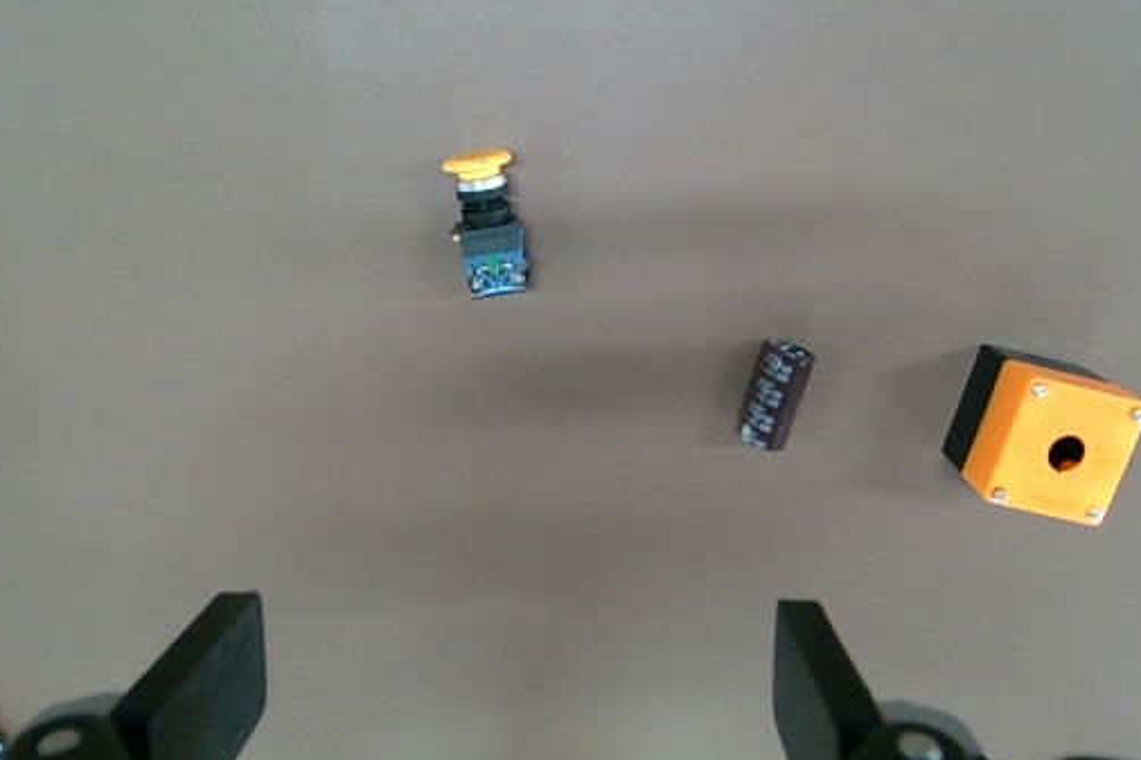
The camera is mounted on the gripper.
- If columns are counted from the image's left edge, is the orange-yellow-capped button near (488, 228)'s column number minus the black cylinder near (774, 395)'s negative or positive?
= negative
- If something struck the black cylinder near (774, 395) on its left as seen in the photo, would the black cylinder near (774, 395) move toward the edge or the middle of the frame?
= the edge
